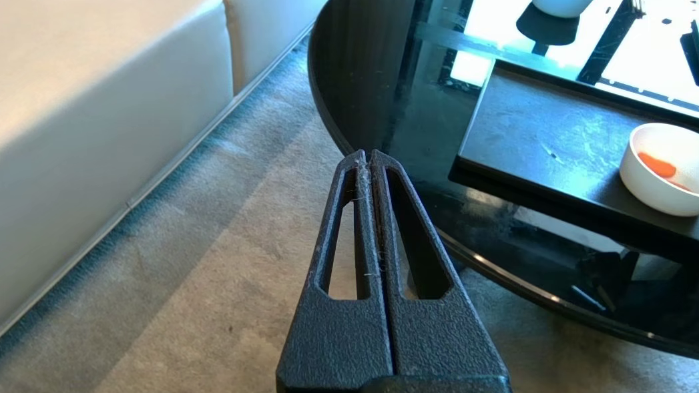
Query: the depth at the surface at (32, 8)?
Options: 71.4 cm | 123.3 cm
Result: 71.4 cm
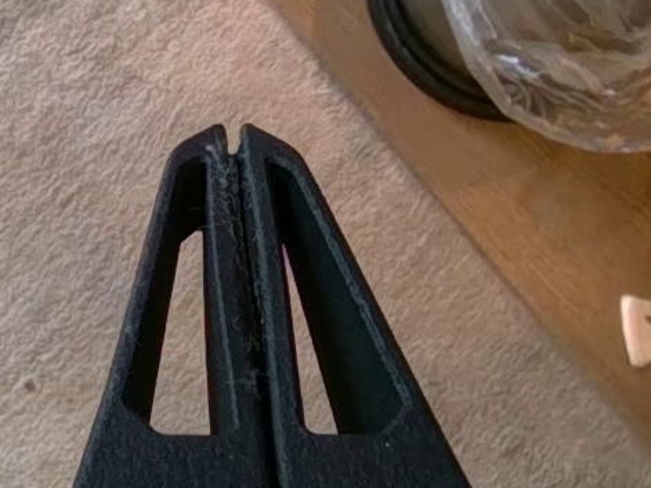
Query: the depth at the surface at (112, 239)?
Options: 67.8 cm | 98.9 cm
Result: 67.8 cm
